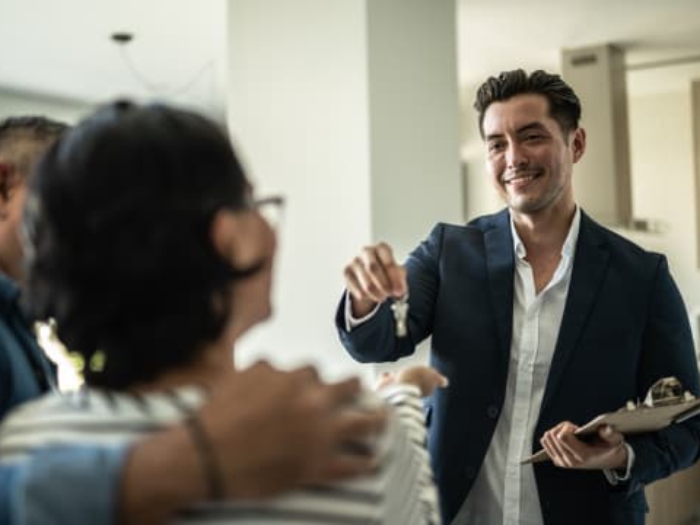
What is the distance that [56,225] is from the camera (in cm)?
68

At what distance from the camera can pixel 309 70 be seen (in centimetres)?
328

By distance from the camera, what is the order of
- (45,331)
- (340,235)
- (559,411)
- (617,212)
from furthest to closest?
(617,212), (340,235), (559,411), (45,331)

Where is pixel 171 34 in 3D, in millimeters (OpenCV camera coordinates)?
(-991, -1266, 4645)

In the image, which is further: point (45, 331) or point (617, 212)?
point (617, 212)

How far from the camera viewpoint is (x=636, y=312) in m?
1.60

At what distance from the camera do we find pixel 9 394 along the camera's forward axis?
83 centimetres

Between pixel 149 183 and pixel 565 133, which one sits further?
pixel 565 133

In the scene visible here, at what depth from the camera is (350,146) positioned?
10.5ft

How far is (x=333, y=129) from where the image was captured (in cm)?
323

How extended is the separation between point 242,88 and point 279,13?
1.08 ft

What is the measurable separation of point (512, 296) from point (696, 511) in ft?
13.8

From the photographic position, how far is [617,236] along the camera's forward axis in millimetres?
1704

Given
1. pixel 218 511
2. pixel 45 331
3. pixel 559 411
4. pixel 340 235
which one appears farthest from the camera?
pixel 340 235

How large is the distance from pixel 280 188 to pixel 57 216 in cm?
265

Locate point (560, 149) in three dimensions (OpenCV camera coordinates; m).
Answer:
(0.43, -0.23, 1.75)

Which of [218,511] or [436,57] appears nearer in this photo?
[218,511]

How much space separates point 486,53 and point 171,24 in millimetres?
1904

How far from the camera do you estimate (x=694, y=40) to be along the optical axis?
4988mm

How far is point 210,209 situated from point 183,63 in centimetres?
499

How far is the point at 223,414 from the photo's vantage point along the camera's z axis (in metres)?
0.62

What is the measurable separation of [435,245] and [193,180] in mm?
1114

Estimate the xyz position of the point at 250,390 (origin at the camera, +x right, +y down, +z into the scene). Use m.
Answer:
(-0.07, 0.10, 0.63)
